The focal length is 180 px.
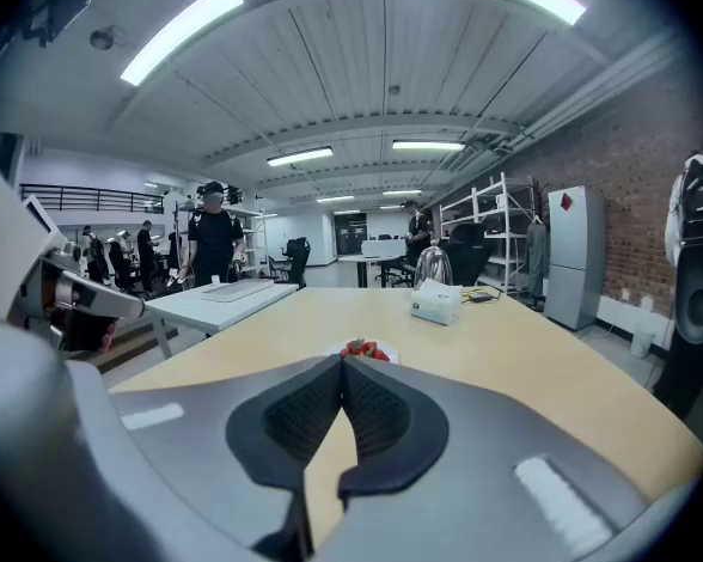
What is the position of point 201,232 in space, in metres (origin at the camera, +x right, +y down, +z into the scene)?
(-1.068, -0.332, 1.031)

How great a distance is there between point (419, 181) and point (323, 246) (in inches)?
130.64

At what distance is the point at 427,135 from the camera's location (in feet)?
8.154

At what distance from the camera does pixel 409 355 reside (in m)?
0.366

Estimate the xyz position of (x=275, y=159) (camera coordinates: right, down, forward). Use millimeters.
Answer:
(-1269, -2031, 2519)

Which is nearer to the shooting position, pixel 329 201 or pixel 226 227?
pixel 226 227

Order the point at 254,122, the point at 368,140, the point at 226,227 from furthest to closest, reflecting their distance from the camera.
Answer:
the point at 368,140
the point at 254,122
the point at 226,227

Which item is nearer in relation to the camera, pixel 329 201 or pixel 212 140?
pixel 212 140

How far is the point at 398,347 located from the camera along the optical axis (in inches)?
15.75

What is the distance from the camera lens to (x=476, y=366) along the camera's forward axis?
298 mm

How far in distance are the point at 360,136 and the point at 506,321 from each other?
3.379 meters

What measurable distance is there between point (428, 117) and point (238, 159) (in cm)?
346.9

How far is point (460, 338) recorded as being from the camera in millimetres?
399

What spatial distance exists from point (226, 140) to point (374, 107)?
240.3 centimetres

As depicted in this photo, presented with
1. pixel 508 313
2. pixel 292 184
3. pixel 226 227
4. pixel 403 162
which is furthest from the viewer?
pixel 292 184

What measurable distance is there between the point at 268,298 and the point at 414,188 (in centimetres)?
523.1

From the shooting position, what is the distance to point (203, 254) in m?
1.078

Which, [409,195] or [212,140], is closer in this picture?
[212,140]

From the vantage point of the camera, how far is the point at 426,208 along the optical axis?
190.14 inches

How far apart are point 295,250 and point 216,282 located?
122.8 centimetres

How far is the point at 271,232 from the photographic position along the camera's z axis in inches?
196.55

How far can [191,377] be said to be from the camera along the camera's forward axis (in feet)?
0.912

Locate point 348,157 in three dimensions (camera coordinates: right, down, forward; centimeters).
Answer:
(-4.7, -264.5, 338.2)
